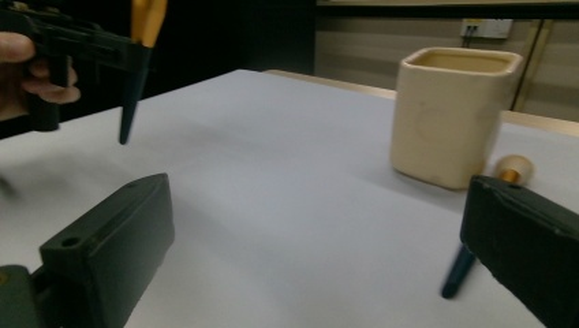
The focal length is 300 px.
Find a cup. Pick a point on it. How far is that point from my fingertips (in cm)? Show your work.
Where the fingertips would meet: pixel (312, 186), depth ≈ 11.2 cm
Cup: pixel (455, 82), depth ≈ 22.4 cm
Forward = object depth − fingertip depth = 22.4 − 11.2 = 11.2 cm
Right of the fingertips ≈ 11.8 cm
Down from the fingertips ≈ -7.0 cm
Distance = √(forward² + right² + down²) = √(11.2² + 11.8² + (-7.0)²) = 17.7 cm
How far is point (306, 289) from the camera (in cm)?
19.8
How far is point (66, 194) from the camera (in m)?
0.315
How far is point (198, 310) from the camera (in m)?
0.190
